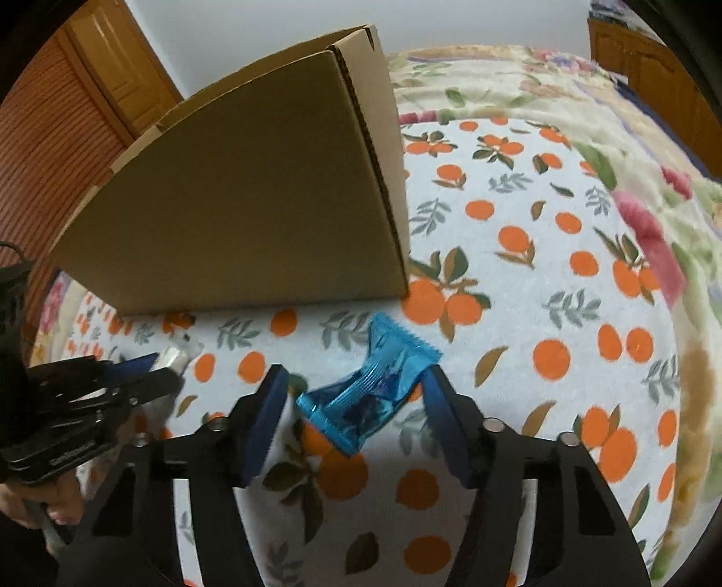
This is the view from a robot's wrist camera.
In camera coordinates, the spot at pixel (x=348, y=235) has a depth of 11cm.
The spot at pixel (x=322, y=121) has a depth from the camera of 7cm.
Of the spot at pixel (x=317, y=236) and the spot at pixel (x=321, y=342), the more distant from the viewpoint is the spot at pixel (x=321, y=342).
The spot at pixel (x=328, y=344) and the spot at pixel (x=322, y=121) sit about 11cm from each other.
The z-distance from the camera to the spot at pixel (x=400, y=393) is 11cm.
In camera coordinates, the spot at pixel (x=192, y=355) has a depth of 17cm.
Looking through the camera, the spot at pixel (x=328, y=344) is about 15cm away.
